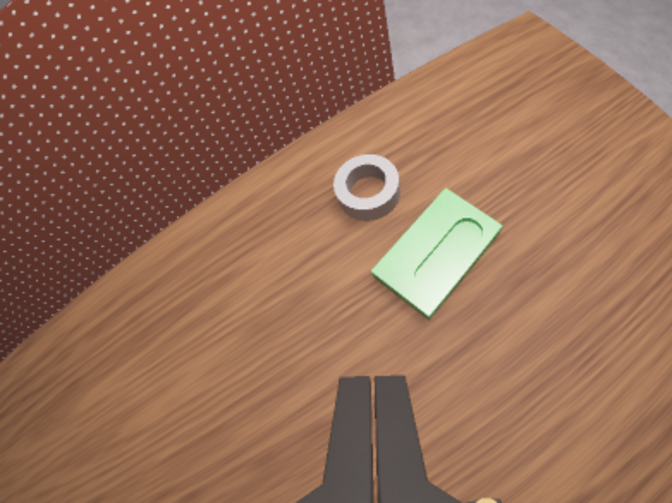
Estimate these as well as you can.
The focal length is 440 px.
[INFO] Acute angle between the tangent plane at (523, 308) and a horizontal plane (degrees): 0°
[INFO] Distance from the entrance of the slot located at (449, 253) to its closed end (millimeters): 6 millimeters
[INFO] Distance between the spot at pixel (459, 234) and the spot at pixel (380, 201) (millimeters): 64 millimeters
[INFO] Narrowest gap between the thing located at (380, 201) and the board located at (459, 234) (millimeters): 25 millimeters
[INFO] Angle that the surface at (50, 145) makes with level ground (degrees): 90°
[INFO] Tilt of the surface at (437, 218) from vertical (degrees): 90°
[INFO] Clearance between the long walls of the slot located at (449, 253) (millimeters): 23 millimeters
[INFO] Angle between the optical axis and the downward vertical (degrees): 27°
